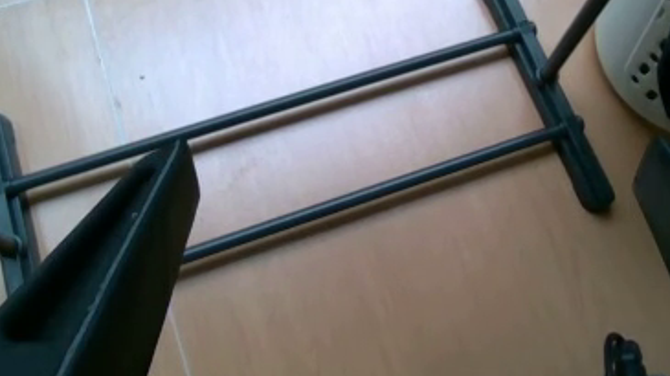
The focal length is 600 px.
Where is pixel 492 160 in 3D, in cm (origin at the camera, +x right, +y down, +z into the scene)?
(23.6, -4.1, 88.1)

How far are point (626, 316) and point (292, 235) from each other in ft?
1.563

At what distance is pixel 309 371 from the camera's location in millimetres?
780

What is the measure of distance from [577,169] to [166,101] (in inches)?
24.50

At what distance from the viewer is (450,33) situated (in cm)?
96.3

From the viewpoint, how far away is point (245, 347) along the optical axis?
0.792 meters

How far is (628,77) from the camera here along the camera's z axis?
2.742ft

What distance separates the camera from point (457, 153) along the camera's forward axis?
883mm

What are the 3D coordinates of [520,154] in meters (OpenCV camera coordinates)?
(0.279, -0.050, 0.883)

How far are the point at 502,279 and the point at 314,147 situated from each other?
13.00 inches

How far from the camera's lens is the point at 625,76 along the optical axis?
84.0cm

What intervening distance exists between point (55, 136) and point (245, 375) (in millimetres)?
450

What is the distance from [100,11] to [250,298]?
21.26 inches

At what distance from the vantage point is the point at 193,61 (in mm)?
954

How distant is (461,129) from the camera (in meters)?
0.897

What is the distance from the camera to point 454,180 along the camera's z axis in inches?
34.31

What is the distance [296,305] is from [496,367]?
0.914 feet

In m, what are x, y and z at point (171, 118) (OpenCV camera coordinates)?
(-0.245, -0.105, 0.916)
